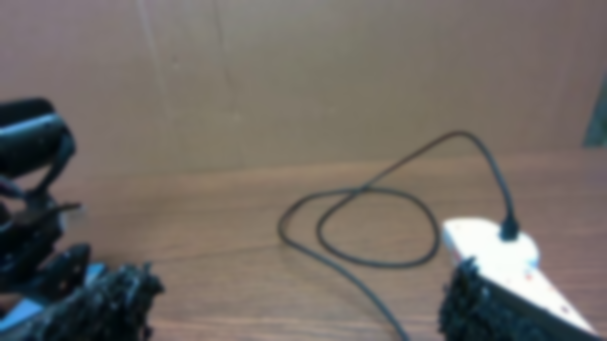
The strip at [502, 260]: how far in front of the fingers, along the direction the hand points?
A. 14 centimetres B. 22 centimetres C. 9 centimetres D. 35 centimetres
A
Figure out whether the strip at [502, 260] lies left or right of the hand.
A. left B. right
B
